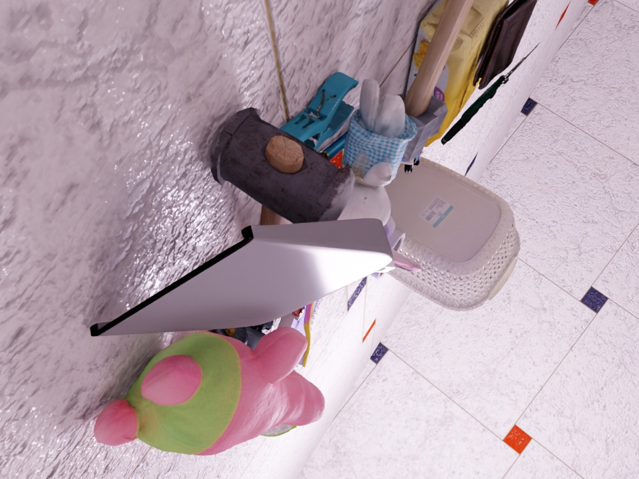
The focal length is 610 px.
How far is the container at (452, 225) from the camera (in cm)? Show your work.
Edge pixels: (452, 170), (452, 310)
Actual size ≈ 21.5 cm
Size in the image = 310 - 170 = 140 px
Depth = focal length * actual size / size in the image = 610 * 21.5 / 140 = 93.7 cm
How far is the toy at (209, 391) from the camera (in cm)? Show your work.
Edge pixels: (95, 439), (304, 376)
Actual size ≈ 19.4 cm
Size in the image = sqrt((304 - 95)^2 + (439 - 376)^2) = 218 px
Depth = focal length * actual size / size in the image = 610 * 19.4 / 218 = 54.3 cm
